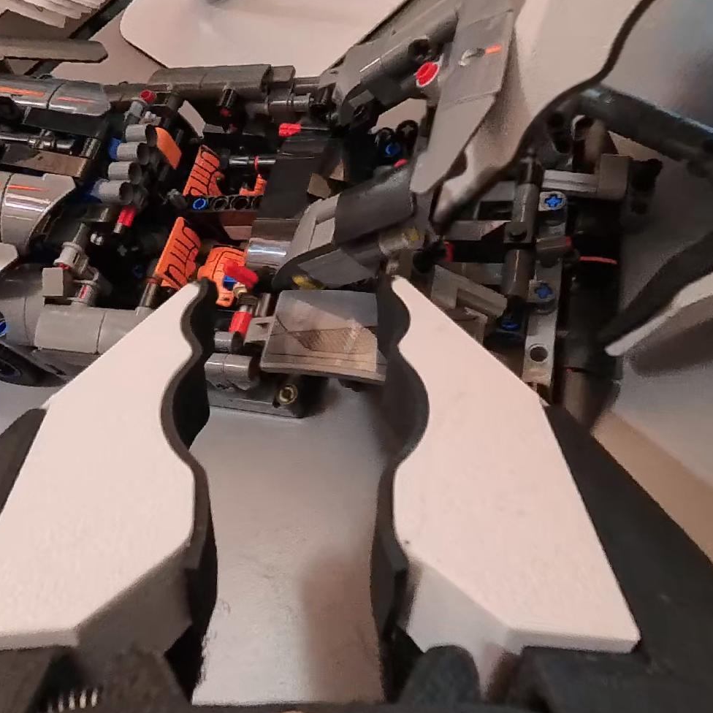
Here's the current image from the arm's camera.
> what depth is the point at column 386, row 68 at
162mm
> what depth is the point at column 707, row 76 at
214mm
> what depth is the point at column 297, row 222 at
162mm
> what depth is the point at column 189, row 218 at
194mm
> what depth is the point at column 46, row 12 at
164mm
